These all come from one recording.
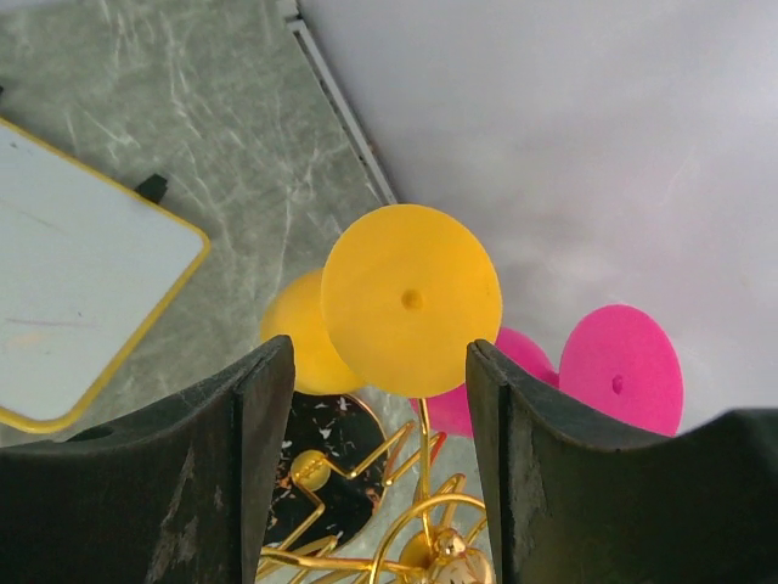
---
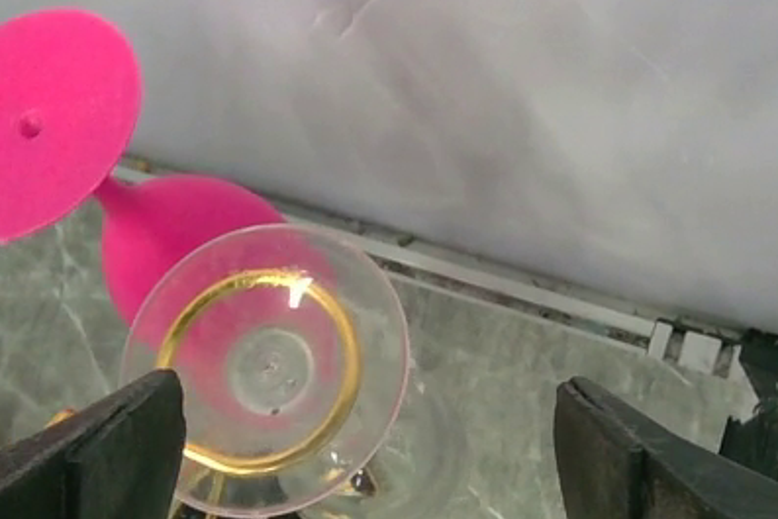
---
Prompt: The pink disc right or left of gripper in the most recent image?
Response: Left

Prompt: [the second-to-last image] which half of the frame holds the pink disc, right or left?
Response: Right

